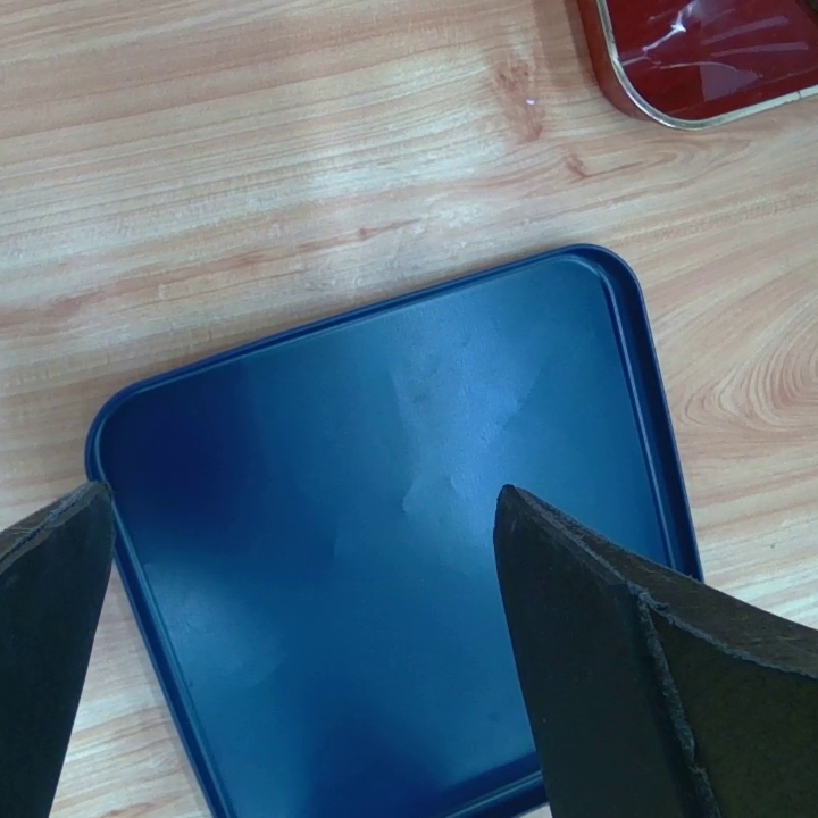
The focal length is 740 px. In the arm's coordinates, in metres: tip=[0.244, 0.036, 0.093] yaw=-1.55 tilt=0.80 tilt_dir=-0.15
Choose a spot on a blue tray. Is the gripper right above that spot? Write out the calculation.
Blue tray: at (309, 458)
Going straight down, the gripper lands at: (258, 450)
Error right in the picture ~ 0.016 m
Error up in the picture ~ -0.003 m
Picture right, in the arm's axes = (cos(yaw), sin(yaw)) = (cos(-1.55), sin(-1.55)) = (0.021, -1.000)
Picture up, in the arm's axes = (-sin(yaw), cos(yaw)) = (1.000, 0.021)
Move = error right * picture right + error up * picture up = 0.016 * (0.021, -1.000) + (-0.003) * (1.000, 0.021) = (-0.003, -0.016) m
New position = tip + move = (0.244, 0.036) + (-0.003, -0.016) = (0.241, 0.020) m
Distance to move = sqrt((-0.003)**2 + (-0.016)**2) = 0.016 m
Lined up (within 0.02 m)? 0.016 < 0.02, so yes
